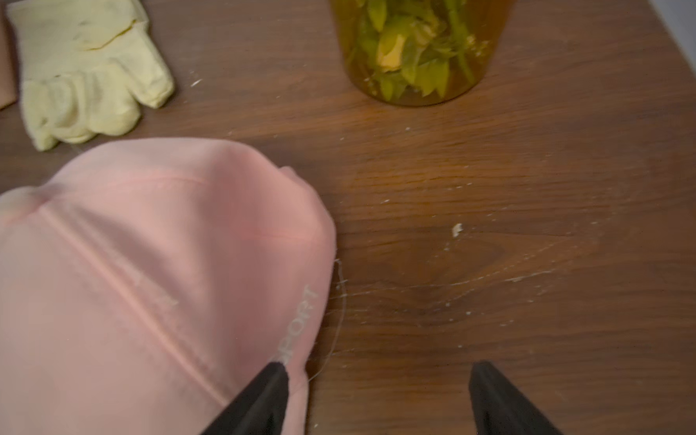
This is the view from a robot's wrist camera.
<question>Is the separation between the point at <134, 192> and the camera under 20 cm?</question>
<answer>yes</answer>
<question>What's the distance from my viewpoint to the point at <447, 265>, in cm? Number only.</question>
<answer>18.0</answer>
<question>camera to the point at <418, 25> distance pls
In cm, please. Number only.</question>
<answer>17.5</answer>
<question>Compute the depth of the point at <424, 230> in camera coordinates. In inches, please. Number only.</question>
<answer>7.5</answer>
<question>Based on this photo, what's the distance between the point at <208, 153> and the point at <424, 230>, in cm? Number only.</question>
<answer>14.3</answer>
